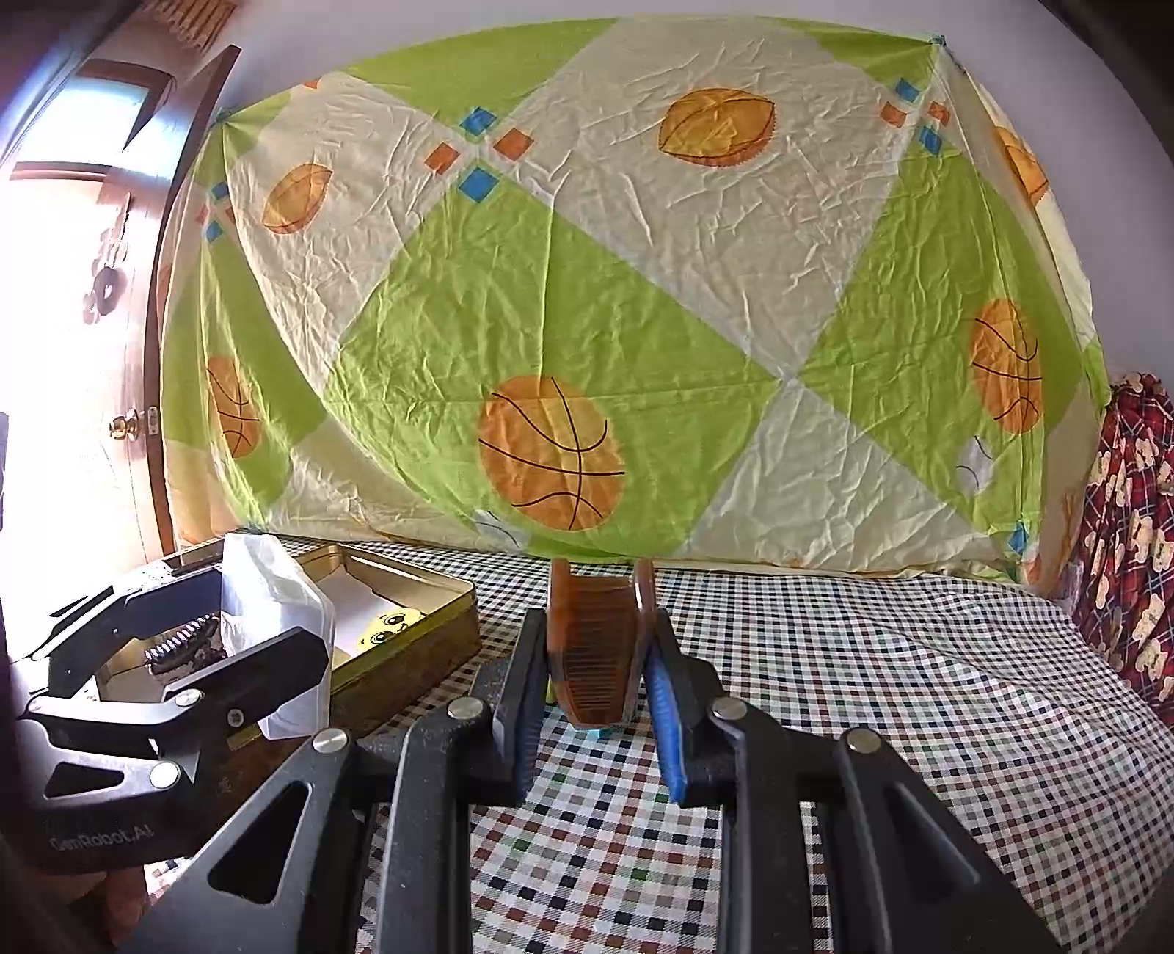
- The brown comb located at 601,621 width? Report lengths in mm.
- 24 millimeters
